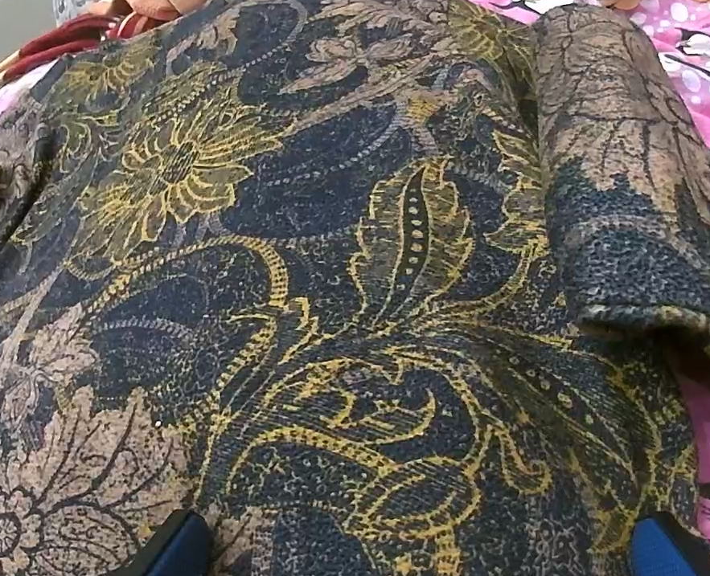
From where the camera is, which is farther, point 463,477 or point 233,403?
point 233,403

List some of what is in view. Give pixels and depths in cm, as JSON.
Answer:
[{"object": "shirt", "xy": [330, 288], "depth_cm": 13.5}]

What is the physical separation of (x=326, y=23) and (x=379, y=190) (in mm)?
111

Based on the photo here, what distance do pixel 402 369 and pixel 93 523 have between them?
8.7 centimetres

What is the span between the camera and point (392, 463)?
100mm

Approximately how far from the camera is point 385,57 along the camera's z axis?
0.190 metres

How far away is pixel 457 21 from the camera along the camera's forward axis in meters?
0.213

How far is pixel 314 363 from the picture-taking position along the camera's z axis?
4.75 inches

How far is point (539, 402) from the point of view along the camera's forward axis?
4.25 inches

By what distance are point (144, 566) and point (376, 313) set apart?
81mm

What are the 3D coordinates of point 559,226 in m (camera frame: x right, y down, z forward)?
(0.046, -0.015, 0.107)

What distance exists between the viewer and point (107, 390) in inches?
5.04

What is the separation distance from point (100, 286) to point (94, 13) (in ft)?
1.137

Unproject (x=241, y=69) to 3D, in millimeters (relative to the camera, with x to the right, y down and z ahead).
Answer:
(-53, -100, 207)

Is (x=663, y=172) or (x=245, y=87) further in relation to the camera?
(x=245, y=87)

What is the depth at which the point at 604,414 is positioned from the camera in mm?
102

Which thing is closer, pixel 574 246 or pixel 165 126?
pixel 574 246

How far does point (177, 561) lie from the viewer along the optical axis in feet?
0.273
